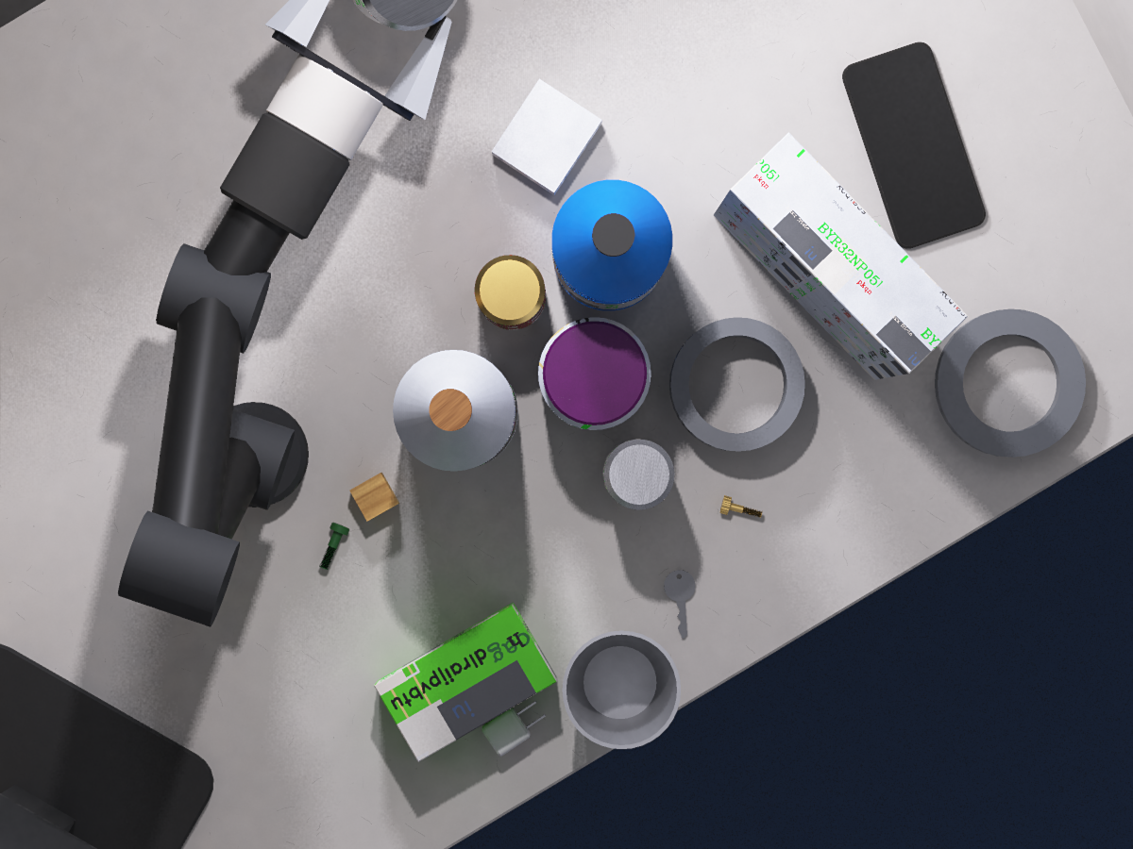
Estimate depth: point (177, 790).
10.0 ft
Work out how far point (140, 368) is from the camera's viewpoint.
10.0 ft
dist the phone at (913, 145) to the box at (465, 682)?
1.8 ft
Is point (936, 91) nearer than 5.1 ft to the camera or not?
no
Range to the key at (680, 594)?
10.0 ft
